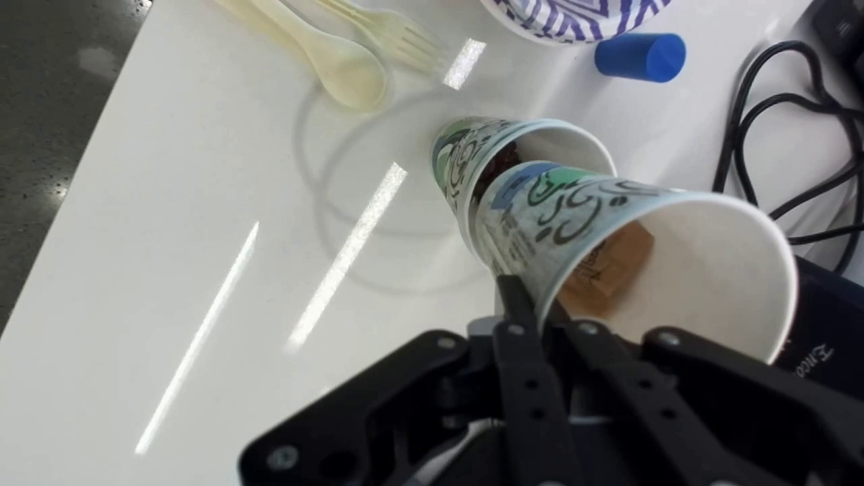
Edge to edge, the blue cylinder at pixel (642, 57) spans 0.030 meters.
